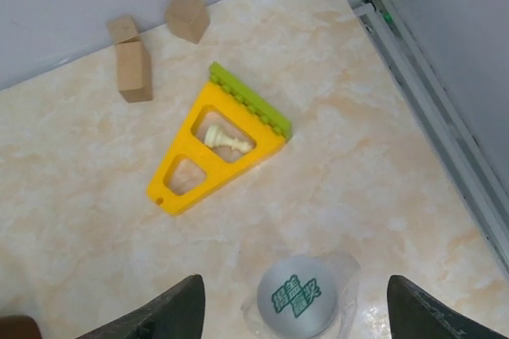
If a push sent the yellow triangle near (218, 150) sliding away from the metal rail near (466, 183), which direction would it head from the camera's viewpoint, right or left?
Left.

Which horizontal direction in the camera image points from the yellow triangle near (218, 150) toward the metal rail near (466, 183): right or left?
Right.

